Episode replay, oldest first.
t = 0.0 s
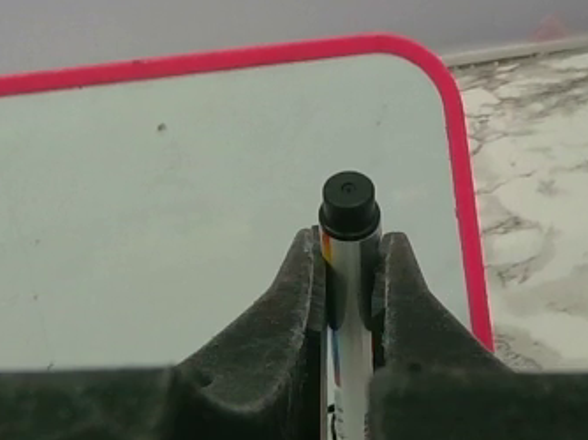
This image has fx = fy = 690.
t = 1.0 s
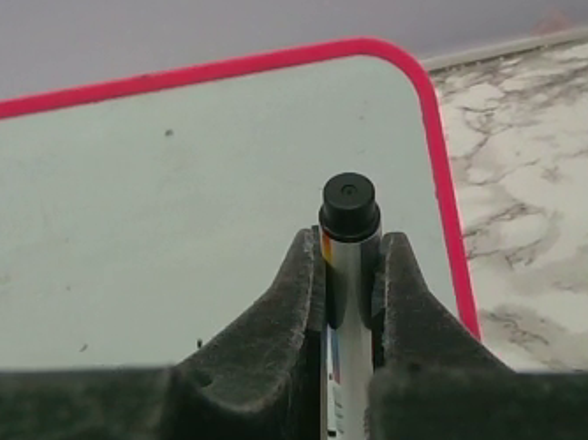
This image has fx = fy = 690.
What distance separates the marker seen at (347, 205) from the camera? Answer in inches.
4.5

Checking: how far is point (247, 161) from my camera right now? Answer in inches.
8.9

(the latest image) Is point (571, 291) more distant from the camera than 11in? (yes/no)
Yes

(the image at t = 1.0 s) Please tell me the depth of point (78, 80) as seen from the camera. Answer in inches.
25.8

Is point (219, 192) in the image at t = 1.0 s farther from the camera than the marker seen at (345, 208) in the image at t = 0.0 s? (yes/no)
Yes

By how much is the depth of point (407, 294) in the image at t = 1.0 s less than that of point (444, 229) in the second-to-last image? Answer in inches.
3.6

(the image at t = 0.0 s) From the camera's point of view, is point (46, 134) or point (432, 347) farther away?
point (46, 134)

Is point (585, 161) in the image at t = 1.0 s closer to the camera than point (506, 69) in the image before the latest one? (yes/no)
Yes

